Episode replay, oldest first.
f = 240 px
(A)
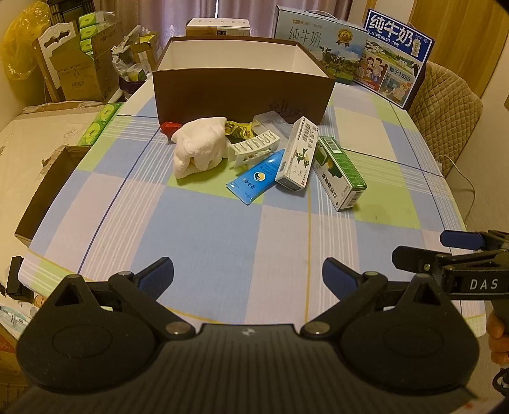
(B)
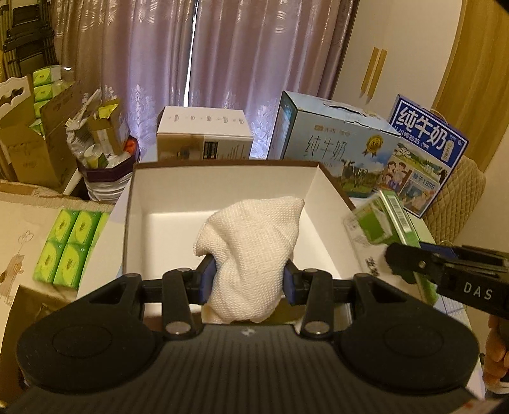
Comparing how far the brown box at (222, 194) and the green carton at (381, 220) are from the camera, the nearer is the green carton.
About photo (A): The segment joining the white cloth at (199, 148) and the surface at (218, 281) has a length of 17.4 centimetres.
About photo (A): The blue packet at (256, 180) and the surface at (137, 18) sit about 173.0 centimetres from each other.
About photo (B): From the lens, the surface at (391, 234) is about 17.3 centimetres away.
